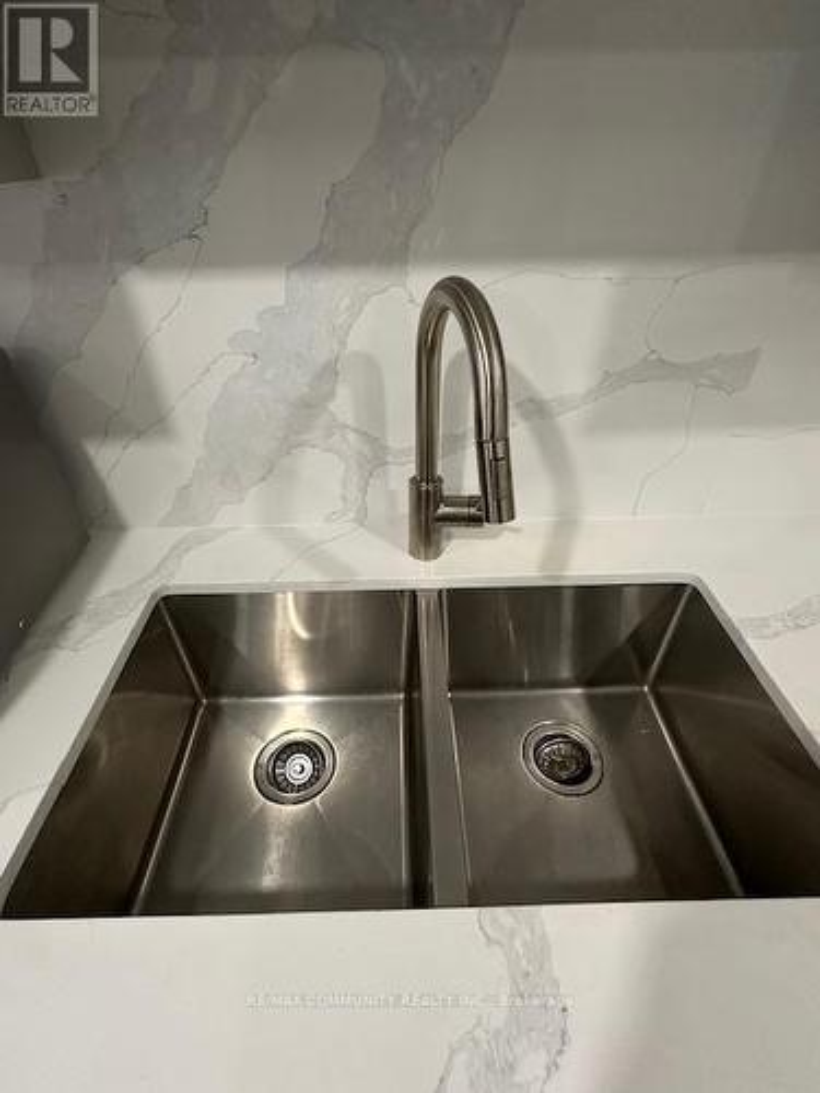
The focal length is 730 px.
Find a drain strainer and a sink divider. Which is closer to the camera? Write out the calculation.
Drain strainer: at (294, 766), depth ≈ 99.8 cm
Sink divider: at (440, 761), depth ≈ 81.8 cm
Comparison: 81.8 < 99.8
Answer: sink divider
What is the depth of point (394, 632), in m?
1.044
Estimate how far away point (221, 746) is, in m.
1.023
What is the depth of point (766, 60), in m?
0.813
